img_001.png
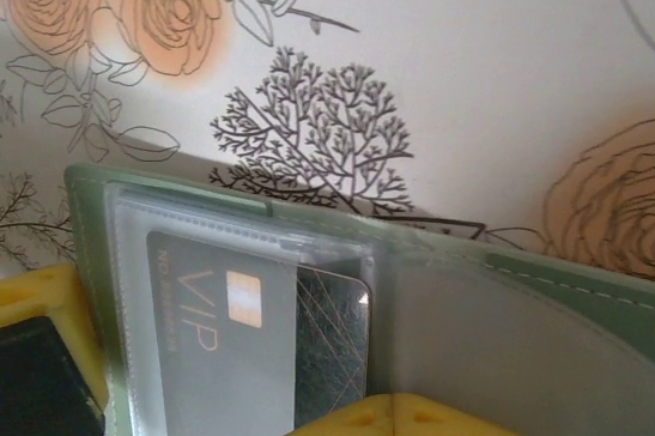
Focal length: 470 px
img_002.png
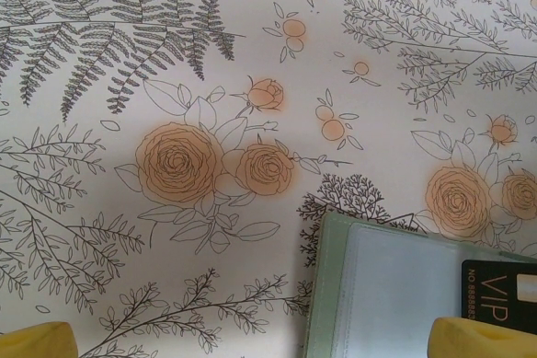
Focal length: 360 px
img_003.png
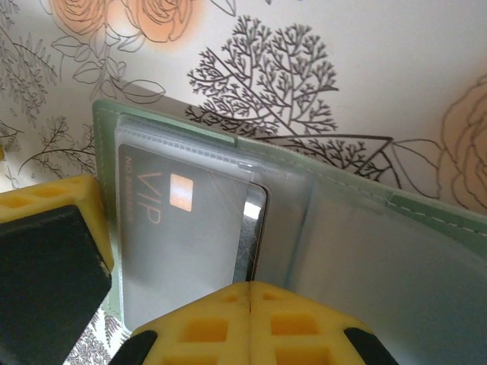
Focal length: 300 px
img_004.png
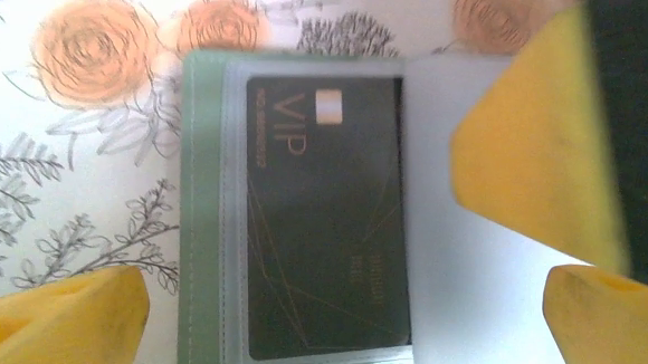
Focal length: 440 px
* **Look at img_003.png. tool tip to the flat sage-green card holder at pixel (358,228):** 4.0 centimeters
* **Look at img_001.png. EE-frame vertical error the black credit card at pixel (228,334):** Up: 0.6 centimeters
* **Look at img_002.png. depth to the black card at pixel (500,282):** 16.0 centimeters
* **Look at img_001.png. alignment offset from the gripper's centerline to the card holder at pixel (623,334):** Right: 3.7 centimeters, then up: 2.6 centimeters
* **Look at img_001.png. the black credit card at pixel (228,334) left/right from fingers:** Left: 3.8 centimeters
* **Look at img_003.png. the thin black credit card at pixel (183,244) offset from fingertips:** Left: 2.3 centimeters, then up: 0.8 centimeters, then forward: 1.5 centimeters
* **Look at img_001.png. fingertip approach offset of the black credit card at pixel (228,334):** 1.9 centimeters
